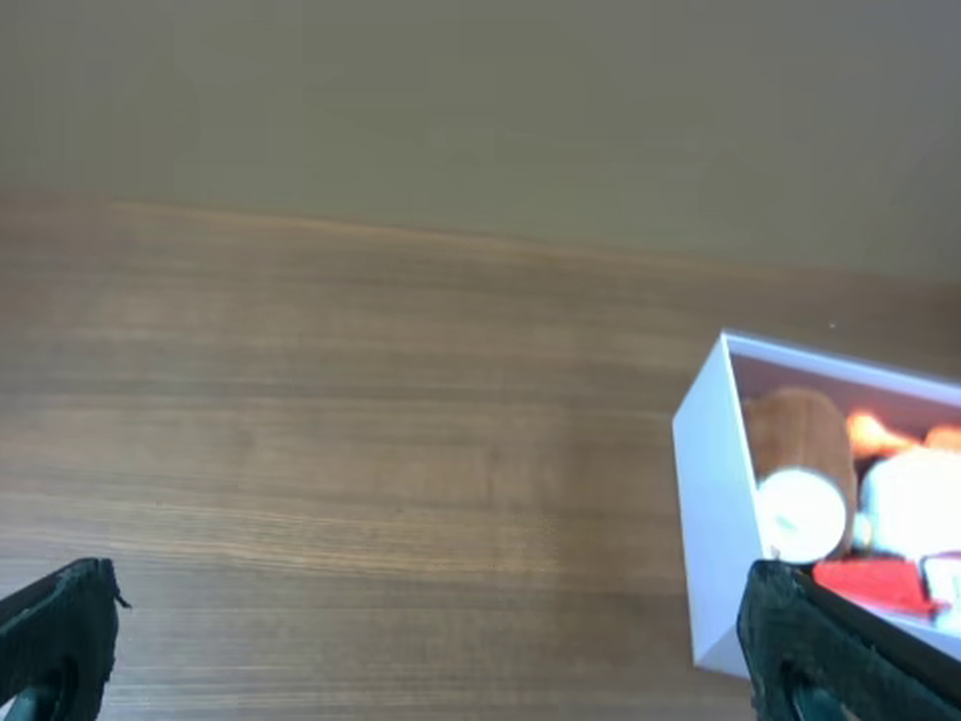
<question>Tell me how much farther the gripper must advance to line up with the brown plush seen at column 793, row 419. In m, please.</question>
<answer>0.273 m</answer>
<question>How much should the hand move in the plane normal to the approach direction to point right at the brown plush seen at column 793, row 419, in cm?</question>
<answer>right by 22.4 cm; down by 13.6 cm</answer>
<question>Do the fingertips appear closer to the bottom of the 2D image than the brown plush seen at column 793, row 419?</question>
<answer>yes</answer>
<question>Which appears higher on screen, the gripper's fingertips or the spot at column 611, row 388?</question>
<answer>the spot at column 611, row 388</answer>
